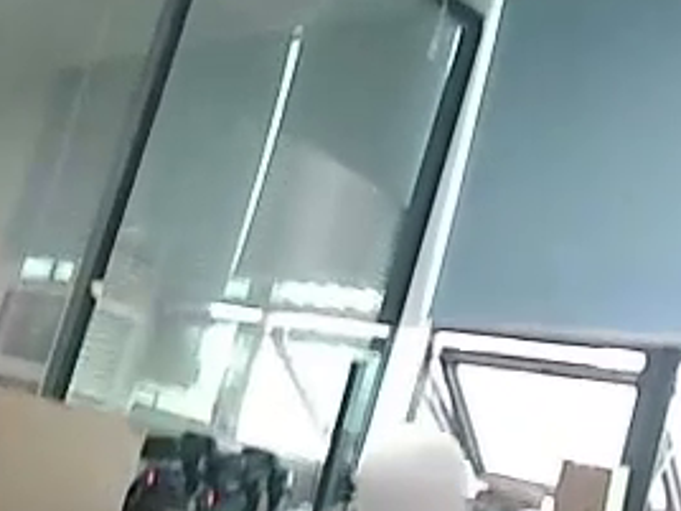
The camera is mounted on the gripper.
[INFO] depth reading for the point at <87, 392>: 3.09 meters
[INFO] distance between the point at <87, 392> and the point at <631, 158>: 1.54 meters
[INFO] camera depth of the point at <412, 189>: 3.68 meters
[INFO] the point at <412, 189> → the point at <306, 148> length: 0.40 meters
[INFO] viewer distance to the point at <580, 189>: 3.04 meters
[INFO] sensor-to-point at <36, 324> distance: 3.03 meters
[INFO] the point at <354, 186> depth (from camera): 3.56 meters
